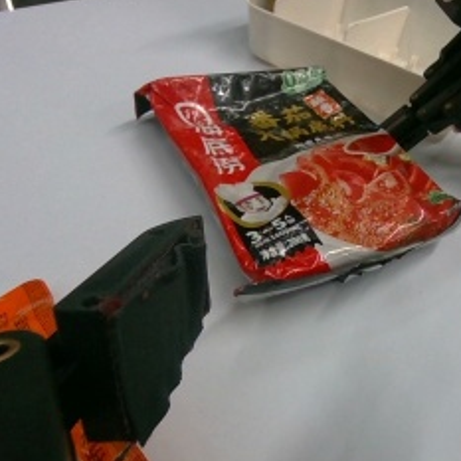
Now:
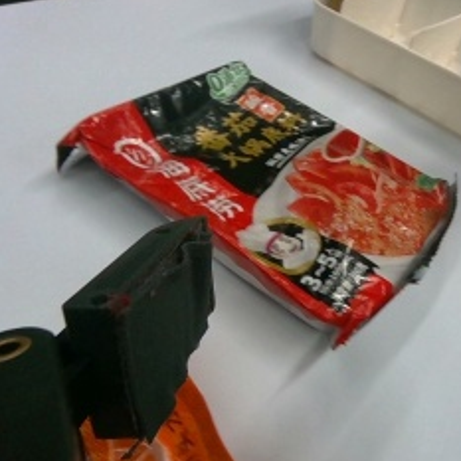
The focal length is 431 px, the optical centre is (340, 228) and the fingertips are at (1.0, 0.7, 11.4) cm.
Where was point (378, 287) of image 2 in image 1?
[311, 260]
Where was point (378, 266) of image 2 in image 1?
[322, 243]
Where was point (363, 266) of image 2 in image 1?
[306, 237]
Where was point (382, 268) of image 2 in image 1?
[325, 246]
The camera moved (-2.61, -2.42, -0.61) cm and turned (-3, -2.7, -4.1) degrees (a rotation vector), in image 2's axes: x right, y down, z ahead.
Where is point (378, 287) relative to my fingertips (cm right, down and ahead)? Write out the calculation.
In image 1: (311, 260)
Lens distortion: small
Without the rotation = (311, 260) rotated by (3, 2.7, 4.1) degrees = (330, 236)
Disparity in y = 236 - 287 = -51 px
Pixels from centre = 236 - 228 = 8 px
Depth = (focal length × move down - pixels from centre × move ahead) / disparity = (431 × (-2.42) - 8 × (-0.61)) / (-51) = (-1043.02 - (-4.88)) / (-51) = -1038.14 / (-51) = 20.4 cm
Right of the camera = (x - centre x) × depth / focal length = (378 - 340) × 20.4 / 431 = 1.8 cm
Down from the camera = (y - centre y) × depth / focal length = (287 - 228) × 20.4 / 431 = 2.8 cm
From the fingertips = (right, down, depth) - fingertips = (1.8, 2.8, 20.4) - (1.0, 0.7, 11.4) = (0.8, 2.1, 9.0) cm
Would closing now pinch that exact spot? no
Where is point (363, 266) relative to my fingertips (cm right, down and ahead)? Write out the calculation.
In image 1: (306, 237)
Lens distortion: small
Without the rotation = (306, 237) rotated by (3, 2.7, 4.1) degrees = (327, 213)
Disparity in y = 213 - 266 = -53 px
Pixels from centre = 213 - 228 = -15 px
Depth = (focal length × move down - pixels from centre × move ahead) / disparity = (431 × (-2.42) - (-15) × (-0.61)) / (-53) = (-1043.02 - 9.15) / (-53) = -1052.17 / (-53) = 19.9 cm
Right of the camera = (x - centre x) × depth / focal length = (363 - 340) × 19.9 / 431 = 1.1 cm
Down from the camera = (y - centre y) × depth / focal length = (266 - 228) × 19.9 / 431 = 1.8 cm
From the fingertips = (right, down, depth) - fingertips = (1.1, 1.8, 19.9) - (1.0, 0.7, 11.4) = (0.1, 1.1, 8.5) cm
Would closing now pinch that exact spot? no
